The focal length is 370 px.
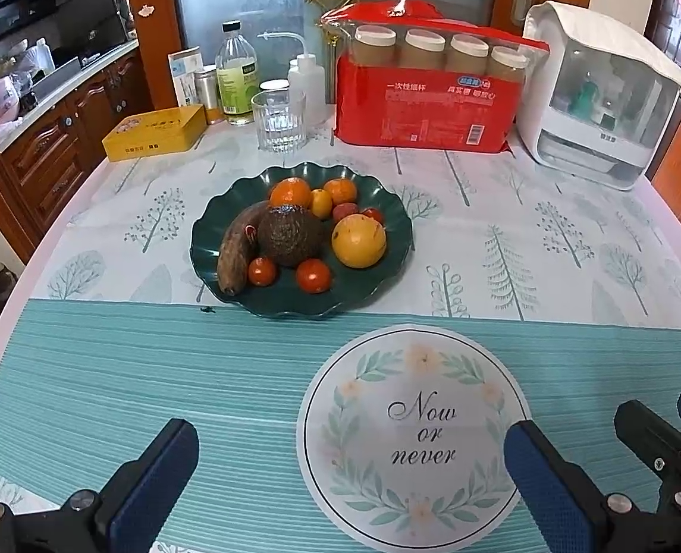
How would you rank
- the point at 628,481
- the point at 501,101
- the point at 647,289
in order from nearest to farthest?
the point at 628,481
the point at 647,289
the point at 501,101

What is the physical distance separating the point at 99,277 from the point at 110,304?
56mm

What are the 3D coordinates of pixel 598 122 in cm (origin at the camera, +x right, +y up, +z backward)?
(42.1, 27.2, -46.0)

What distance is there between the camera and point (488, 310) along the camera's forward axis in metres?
0.357

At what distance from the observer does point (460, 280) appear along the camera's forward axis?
0.381 meters

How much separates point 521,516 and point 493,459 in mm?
58

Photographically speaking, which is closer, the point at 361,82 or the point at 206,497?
the point at 206,497

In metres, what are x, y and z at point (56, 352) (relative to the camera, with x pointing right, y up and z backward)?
(-0.321, -0.075, -0.315)

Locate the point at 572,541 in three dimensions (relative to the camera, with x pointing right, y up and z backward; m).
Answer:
(0.053, -0.058, -0.054)

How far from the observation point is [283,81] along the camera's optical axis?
2.003ft

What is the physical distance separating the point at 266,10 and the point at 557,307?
71.0cm

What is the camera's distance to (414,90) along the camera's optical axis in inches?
18.47

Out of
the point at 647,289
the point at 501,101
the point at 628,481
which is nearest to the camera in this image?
the point at 628,481

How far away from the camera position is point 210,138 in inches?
23.44

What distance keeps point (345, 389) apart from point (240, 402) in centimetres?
9.1

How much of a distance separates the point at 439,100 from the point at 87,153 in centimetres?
160.7

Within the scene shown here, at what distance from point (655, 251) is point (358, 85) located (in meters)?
0.536

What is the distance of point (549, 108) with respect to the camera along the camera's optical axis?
1.541 ft

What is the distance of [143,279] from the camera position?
38.2 centimetres

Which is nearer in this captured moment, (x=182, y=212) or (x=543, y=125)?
(x=182, y=212)

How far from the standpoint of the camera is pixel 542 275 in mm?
391

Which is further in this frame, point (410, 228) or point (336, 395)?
point (410, 228)

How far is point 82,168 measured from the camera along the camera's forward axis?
132.9cm
